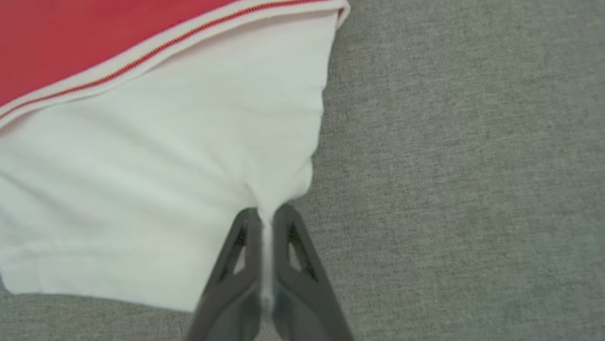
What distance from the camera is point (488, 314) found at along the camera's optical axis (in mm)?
149

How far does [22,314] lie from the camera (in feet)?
0.522

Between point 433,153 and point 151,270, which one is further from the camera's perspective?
point 433,153

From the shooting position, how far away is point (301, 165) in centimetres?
13.9

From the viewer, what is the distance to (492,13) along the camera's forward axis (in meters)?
0.177

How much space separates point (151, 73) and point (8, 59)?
0.070 meters

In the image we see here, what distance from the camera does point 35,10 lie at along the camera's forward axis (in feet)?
0.572

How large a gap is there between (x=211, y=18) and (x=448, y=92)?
0.096 meters

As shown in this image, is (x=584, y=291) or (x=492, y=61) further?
(x=492, y=61)

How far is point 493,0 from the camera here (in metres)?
0.178

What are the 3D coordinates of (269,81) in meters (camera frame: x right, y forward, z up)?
(-0.012, 0.153, 0.032)

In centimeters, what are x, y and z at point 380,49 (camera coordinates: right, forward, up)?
(3.1, 17.5, 4.9)

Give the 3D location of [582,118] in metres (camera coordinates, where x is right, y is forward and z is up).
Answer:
(0.102, 0.164, 0.019)

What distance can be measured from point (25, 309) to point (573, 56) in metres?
0.240

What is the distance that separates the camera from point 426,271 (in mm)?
154

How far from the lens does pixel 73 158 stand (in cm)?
15.0

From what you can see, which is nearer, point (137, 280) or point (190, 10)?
point (137, 280)

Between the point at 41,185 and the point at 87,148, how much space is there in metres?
0.024

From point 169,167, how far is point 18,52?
0.093 meters

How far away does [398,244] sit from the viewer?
156mm

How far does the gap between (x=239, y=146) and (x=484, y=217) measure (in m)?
0.091
